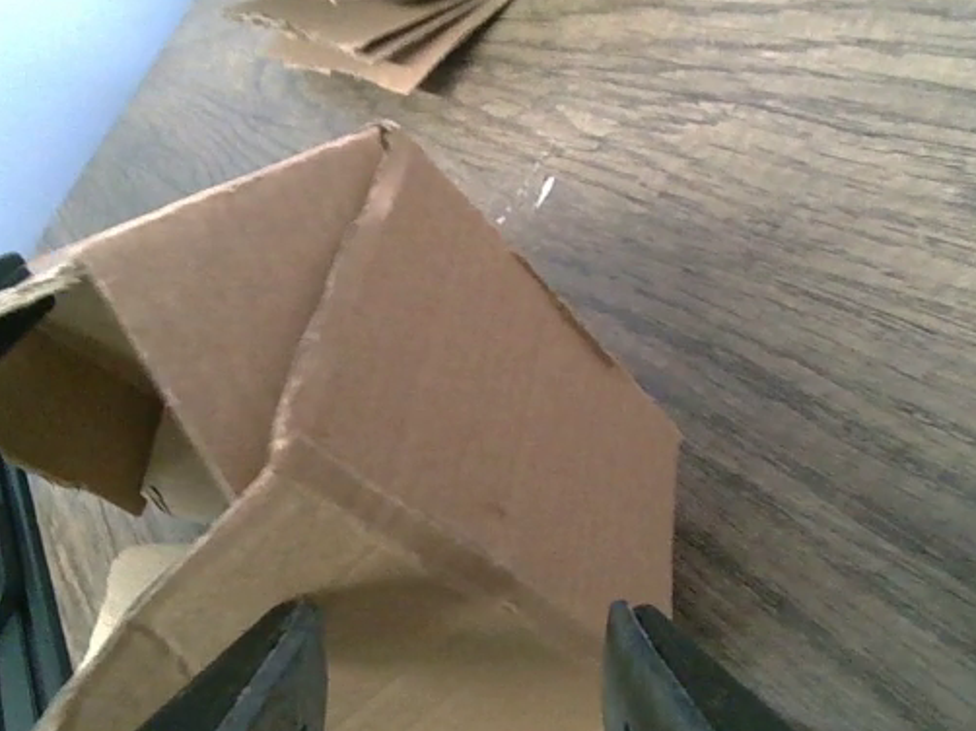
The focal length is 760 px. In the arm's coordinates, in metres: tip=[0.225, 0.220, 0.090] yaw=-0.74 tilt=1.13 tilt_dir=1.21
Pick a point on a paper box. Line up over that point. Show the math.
Paper box: at (436, 461)
Going straight down, the gripper lands at: (527, 667)
Gap right in the picture ≈ 0.004 m
Gap up in the picture ≈ 0.021 m
Picture right, in the arm's axes = (cos(yaw), sin(yaw)) = (cos(-0.74), sin(-0.74)) = (0.738, -0.674)
Picture up, in the arm's axes = (-sin(yaw), cos(yaw)) = (0.674, 0.738)
Move = gap right · picture right + gap up · picture up = 0.004 · (0.738, -0.674) + 0.021 · (0.674, 0.738) = (0.017, 0.013) m
Target = tip + move = (0.225, 0.220) + (0.017, 0.013) = (0.242, 0.233) m
Length of the move = √(0.017² + 0.013²) = 0.021 m
Lined up before moving (within 0.02 m)? 0.021 ≥ 0.02, so no
